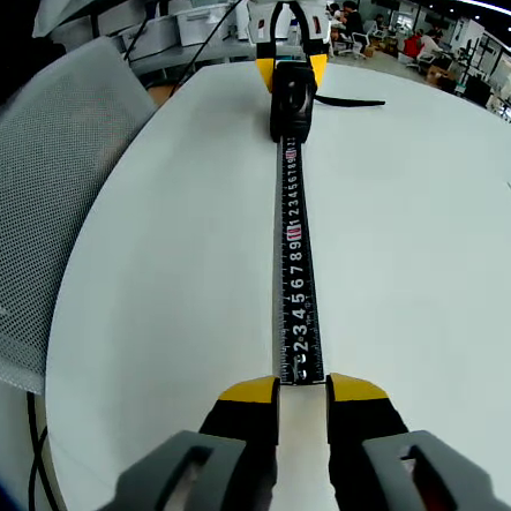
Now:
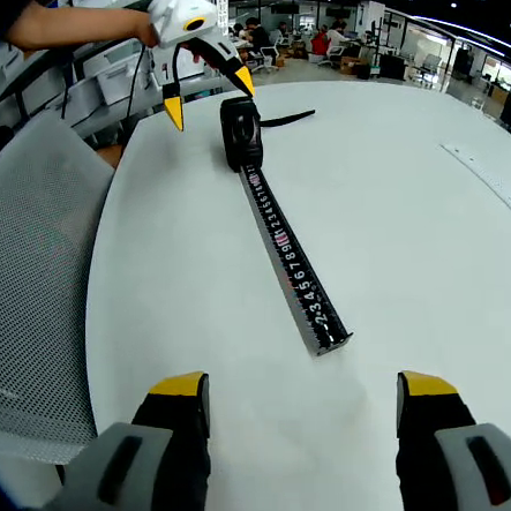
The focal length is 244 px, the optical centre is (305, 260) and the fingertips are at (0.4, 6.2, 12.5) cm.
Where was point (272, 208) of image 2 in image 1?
[297, 192]
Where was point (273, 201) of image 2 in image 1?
[301, 185]
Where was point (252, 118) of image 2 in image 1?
[305, 86]
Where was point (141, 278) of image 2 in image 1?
[135, 227]
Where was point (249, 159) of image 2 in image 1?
[293, 131]
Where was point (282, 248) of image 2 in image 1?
[289, 244]
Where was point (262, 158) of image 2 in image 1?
[307, 134]
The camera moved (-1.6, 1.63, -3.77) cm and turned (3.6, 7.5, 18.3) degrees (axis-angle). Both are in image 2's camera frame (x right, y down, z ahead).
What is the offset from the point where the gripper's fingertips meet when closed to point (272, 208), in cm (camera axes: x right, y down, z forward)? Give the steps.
Same point in image 1: (297, 192)
Lens distortion: small
With the camera's turn undone = (297, 192) rotated by (-3.6, -7.5, -18.3) degrees = (247, 218)
Shift in x = 247 - 272 = -25 px
Pixels from centre = 247 - 305 = -58 px
Depth = (focal length * move right - pixels from centre * move ahead) / shift = (244 * (-1.6) - (-58) * (-3.77)) / (-25) = (-390.4 - 218.66) / (-25) = -609.06 / (-25) = 24.4 cm
Right of the camera: about -3.3 cm
Down from the camera: about -5.4 cm
From the fingertips = (right, down, depth) - fingertips = (-3.3, -5.4, 24.4) - (0.4, 6.2, 12.5) = (-3.7, -11.6, 11.9) cm
If I closed now, would that point be between the fingertips? no
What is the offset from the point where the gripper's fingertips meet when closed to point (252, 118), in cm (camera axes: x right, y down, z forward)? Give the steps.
Same point in image 1: (305, 86)
Lens distortion: large, but it mostly cancels out here
With the camera's turn undone = (305, 86) rotated by (-3.6, -7.5, -18.3) degrees = (223, 118)
Shift in x = 223 - 252 = -29 px
Pixels from centre = 223 - 305 = -82 px
Depth = (focal length * move right - pixels from centre * move ahead) / shift = (244 * (-1.6) - (-82) * (-3.77)) / (-29) = (-390.4 - 309.14) / (-29) = -699.54 / (-29) = 24.1 cm
Right of the camera: about -6.1 cm
Down from the camera: about -16.3 cm
From the fingertips = (right, down, depth) - fingertips = (-6.1, -16.3, 24.1) - (0.4, 6.2, 12.5) = (-6.5, -22.5, 11.6) cm
If I closed now, would that point be between the fingertips? no
